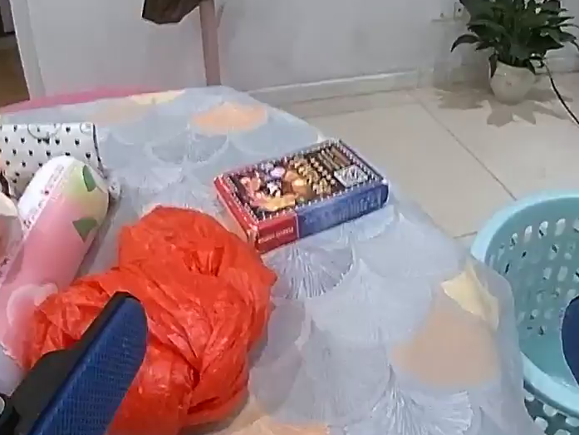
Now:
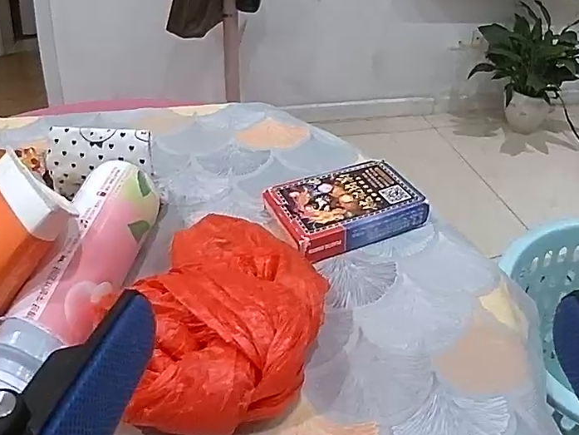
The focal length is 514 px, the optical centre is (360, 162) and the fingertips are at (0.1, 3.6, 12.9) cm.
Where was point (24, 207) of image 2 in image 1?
out of view
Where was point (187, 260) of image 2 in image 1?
[132, 256]
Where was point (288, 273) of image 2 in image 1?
[232, 266]
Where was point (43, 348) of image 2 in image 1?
out of view
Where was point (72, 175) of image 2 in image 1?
[23, 173]
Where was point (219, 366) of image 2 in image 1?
[155, 368]
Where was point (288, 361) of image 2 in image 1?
[226, 362]
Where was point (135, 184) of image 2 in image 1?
[80, 180]
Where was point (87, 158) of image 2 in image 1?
[36, 155]
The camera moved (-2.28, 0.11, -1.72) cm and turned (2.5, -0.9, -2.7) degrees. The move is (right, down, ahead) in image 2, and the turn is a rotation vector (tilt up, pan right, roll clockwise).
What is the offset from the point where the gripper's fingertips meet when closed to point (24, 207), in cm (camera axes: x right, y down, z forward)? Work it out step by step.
Match in image 1: out of view, so can't triangulate
Estimated depth ~ 18.4 cm
Right of the camera ~ -14.3 cm
Down from the camera ~ 1.9 cm
From the fingertips = (right, down, depth) - fingertips = (-14.3, 1.9, 18.4) - (0.1, 3.6, 12.9) = (-14.4, -1.7, 5.5) cm
Is that point where the fingertips would close? no
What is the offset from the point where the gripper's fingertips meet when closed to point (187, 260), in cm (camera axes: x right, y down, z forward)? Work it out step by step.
Match in image 1: (132, 256)
Lens distortion: too large to triangulate
Estimated depth ~ 25.4 cm
Right of the camera ~ -9.0 cm
Down from the camera ~ 5.1 cm
From the fingertips = (right, down, depth) - fingertips = (-9.0, 5.1, 25.4) - (0.1, 3.6, 12.9) = (-9.1, 1.5, 12.5) cm
Is that point where the fingertips would close? no
